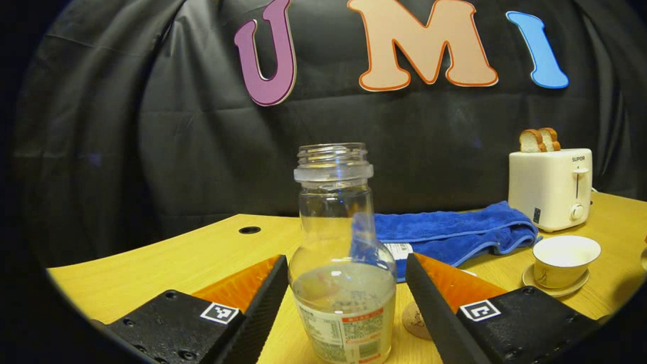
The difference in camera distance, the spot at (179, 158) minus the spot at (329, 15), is 202 mm.
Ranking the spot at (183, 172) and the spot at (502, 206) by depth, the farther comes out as the spot at (183, 172).
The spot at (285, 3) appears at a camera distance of 372 mm.
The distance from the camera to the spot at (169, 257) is 363 mm.
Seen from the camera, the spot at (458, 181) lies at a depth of 454 mm.
